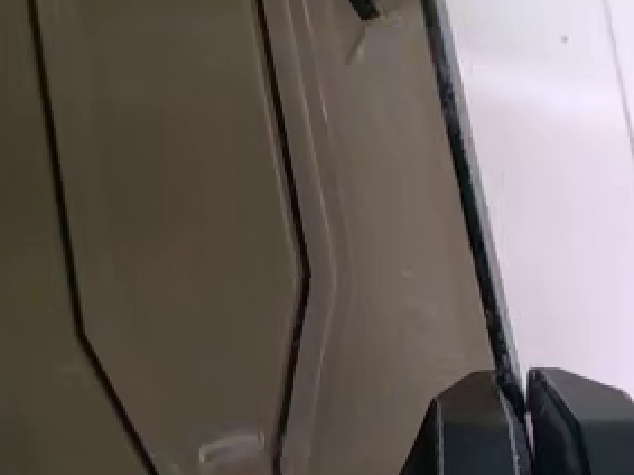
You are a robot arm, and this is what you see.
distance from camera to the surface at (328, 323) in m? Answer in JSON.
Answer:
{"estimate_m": 0.124}
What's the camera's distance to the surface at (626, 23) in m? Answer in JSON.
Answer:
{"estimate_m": 0.299}
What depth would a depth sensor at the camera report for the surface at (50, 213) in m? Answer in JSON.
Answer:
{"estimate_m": 0.150}
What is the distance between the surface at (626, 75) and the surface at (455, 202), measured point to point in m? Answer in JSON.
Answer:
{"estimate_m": 0.205}
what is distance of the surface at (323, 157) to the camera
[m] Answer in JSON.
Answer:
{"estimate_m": 0.127}
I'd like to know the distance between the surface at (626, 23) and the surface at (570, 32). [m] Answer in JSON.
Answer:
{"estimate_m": 0.035}
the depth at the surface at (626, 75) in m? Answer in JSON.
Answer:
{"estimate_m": 0.290}
